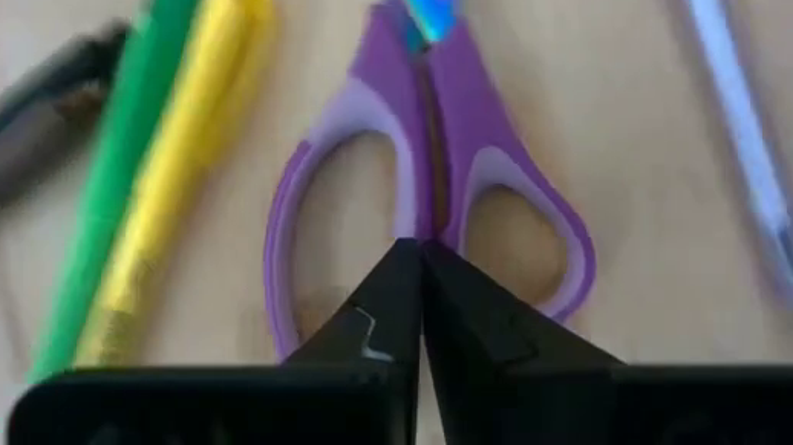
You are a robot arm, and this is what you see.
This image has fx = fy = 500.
sideways and up-down gripper shift to the yellow pen at (x=179, y=185)	0.057 m to the left and 0.013 m up.
sideways offset of the green pen at (x=126, y=185) from fingertips	0.070 m to the left.
Tool tip up/down in camera frame to the green pen at (x=126, y=185)	Up.
